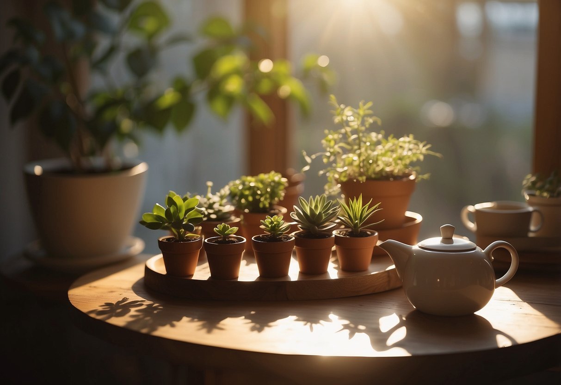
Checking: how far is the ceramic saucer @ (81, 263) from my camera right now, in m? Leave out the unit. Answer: 1.644
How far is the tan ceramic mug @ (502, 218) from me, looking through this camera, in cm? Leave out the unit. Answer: 148.2
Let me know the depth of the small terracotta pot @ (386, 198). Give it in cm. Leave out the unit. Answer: 145.1
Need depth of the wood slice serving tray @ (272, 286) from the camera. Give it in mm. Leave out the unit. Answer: 1321
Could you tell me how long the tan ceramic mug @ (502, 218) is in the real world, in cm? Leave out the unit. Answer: 14.8
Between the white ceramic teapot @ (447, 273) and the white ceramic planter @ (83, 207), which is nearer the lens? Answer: white ceramic teapot
